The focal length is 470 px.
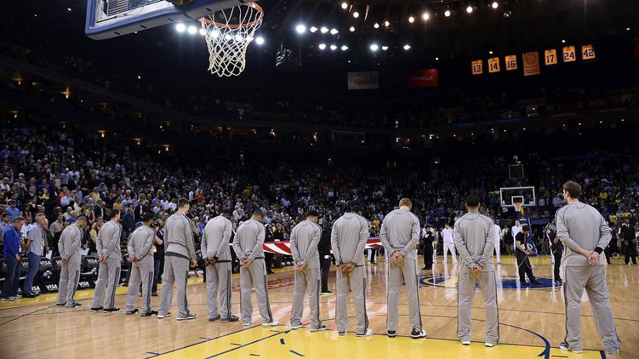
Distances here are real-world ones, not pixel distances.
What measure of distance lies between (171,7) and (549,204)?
30.2m

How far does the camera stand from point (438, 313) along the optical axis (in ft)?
28.8

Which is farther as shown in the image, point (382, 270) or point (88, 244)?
point (382, 270)

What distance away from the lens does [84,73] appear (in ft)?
88.9

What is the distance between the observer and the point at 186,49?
34156 millimetres

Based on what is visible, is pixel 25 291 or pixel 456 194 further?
pixel 456 194

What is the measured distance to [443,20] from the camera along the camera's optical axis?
31891 millimetres

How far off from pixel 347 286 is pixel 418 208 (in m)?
27.5

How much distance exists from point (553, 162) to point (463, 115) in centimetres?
805

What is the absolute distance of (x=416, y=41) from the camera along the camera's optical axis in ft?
112

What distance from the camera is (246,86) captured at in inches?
1558

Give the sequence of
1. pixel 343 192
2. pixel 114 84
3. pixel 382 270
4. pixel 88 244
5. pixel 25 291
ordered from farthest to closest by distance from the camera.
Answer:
pixel 343 192
pixel 114 84
pixel 382 270
pixel 88 244
pixel 25 291

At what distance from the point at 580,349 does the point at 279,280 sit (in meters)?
10.4

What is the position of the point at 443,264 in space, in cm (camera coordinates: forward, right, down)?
(2031, 540, 369)

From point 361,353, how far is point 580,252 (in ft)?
10.2

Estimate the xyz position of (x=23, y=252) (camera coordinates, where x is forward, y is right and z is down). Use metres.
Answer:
(12.23, -7.74, 1.90)

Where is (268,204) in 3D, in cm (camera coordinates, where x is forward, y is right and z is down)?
(3094, -339, 166)

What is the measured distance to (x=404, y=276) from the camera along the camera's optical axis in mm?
7238

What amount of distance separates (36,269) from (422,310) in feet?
31.4

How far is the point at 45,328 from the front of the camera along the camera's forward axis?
812cm

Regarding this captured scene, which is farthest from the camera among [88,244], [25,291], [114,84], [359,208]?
[114,84]

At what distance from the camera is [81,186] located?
19297 mm

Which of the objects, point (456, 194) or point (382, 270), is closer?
point (382, 270)
